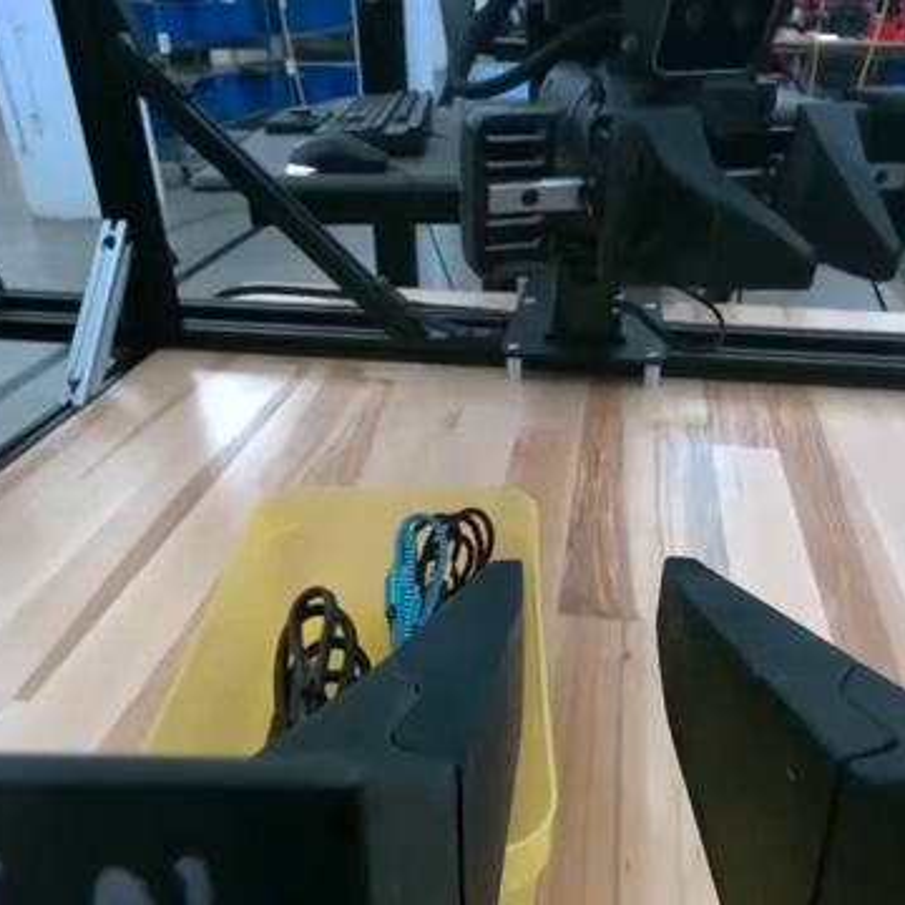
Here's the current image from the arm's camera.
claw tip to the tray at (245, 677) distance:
252 millimeters
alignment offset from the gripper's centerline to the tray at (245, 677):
left 118 millimeters and down 138 millimeters
